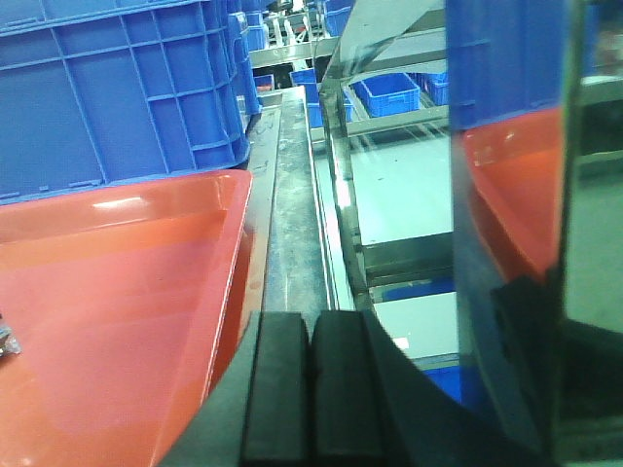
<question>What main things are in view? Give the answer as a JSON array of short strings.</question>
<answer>["orange-red tray", "blue plastic baskets", "metal frame", "black gripper"]</answer>
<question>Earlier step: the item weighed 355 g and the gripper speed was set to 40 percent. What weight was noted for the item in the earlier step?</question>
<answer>355 g</answer>
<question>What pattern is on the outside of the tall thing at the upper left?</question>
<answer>It has a grid of raised ribs running up and across it.</answer>
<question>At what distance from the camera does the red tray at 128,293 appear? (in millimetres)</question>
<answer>Roughly 319 mm.</answer>
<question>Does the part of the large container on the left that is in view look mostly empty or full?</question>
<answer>It looks mostly empty.</answer>
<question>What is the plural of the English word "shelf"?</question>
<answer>The plural of "shelf" is "shelves".</answer>
